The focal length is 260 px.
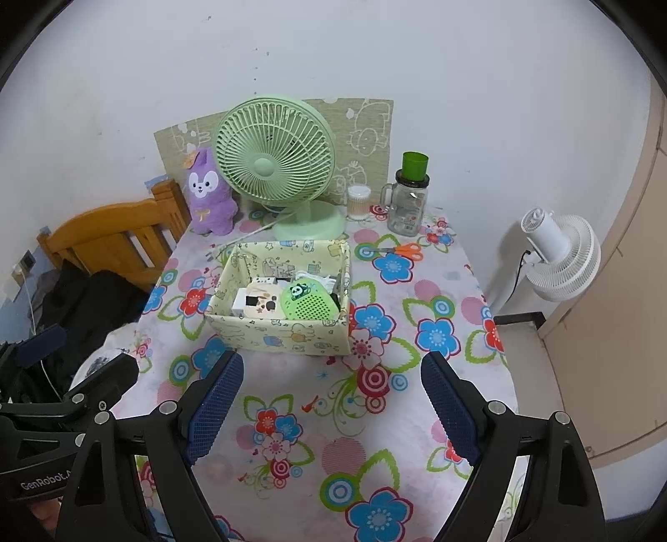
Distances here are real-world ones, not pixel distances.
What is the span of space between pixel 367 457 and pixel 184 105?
0.777m

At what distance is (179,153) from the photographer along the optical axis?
0.518 meters

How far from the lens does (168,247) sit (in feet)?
2.422

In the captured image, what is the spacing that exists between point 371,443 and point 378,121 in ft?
2.023

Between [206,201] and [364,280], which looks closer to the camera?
[364,280]

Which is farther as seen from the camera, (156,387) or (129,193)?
(129,193)

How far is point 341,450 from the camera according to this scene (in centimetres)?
28.8

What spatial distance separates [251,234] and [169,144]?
13.64 inches

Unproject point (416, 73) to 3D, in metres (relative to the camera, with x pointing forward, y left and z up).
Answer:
(0.391, -0.185, 0.461)

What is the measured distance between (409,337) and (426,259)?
0.641ft

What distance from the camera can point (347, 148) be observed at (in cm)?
54.2

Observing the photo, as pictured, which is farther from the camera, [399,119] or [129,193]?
[129,193]

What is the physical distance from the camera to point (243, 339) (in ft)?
1.163

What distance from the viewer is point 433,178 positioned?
0.593 metres

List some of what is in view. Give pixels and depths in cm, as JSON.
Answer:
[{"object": "pale patterned fabric box", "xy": [284, 336], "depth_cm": 33.3}, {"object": "green panda gadget", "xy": [309, 304], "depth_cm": 38.4}]

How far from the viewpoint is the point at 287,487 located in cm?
25.5

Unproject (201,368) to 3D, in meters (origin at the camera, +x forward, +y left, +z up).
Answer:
(0.369, 0.214, -0.137)

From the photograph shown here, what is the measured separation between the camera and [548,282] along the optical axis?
533 millimetres
